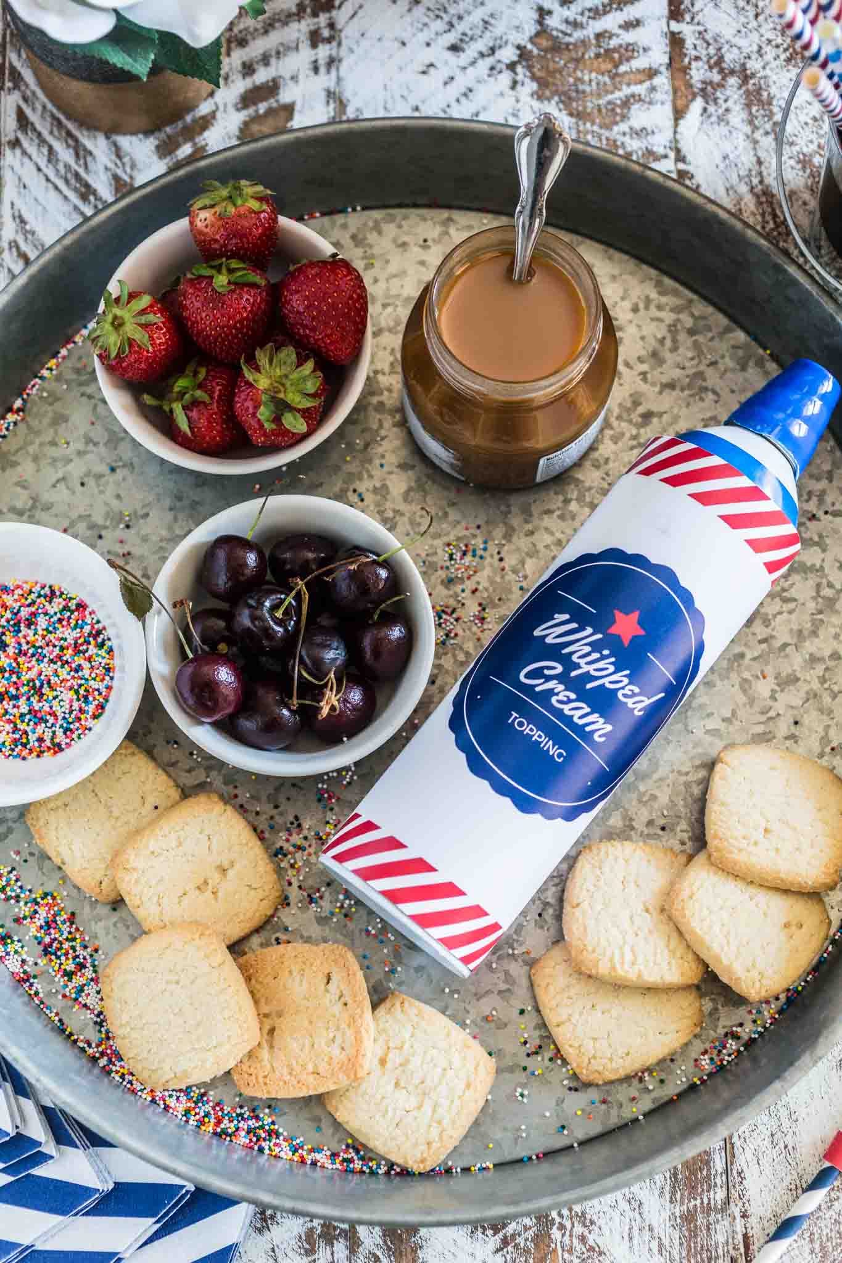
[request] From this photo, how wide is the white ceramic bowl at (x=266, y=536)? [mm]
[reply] 101 mm
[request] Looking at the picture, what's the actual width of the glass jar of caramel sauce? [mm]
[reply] 74 mm
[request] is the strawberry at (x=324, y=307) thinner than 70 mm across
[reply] yes
